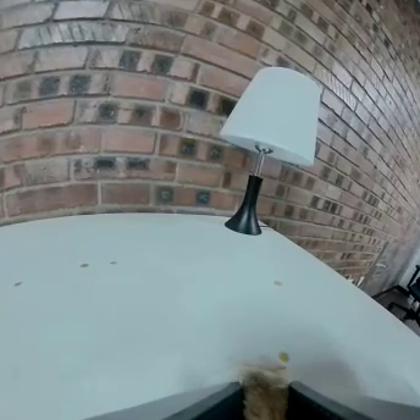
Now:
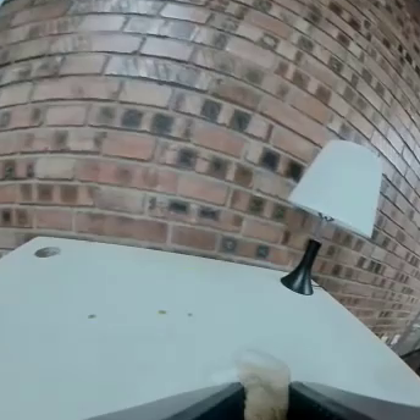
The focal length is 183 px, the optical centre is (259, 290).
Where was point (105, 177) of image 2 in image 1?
[28, 152]
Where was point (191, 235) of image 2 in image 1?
[122, 191]
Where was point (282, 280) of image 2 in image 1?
[227, 224]
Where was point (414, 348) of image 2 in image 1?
[381, 289]
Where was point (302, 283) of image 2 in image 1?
[247, 223]
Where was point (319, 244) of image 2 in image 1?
[260, 179]
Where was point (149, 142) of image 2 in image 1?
[68, 105]
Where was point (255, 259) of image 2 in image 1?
[196, 206]
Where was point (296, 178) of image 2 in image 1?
[228, 114]
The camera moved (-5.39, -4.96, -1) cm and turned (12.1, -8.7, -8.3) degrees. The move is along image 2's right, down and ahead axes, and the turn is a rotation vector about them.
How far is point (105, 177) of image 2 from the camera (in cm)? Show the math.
Same point in image 1: (28, 152)
Lens distortion: too large to triangulate
Depth by eye ≈ 29.7 cm
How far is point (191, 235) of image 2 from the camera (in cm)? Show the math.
Same point in image 1: (122, 191)
Lens distortion: too large to triangulate
Depth by eye ≈ 43.8 cm
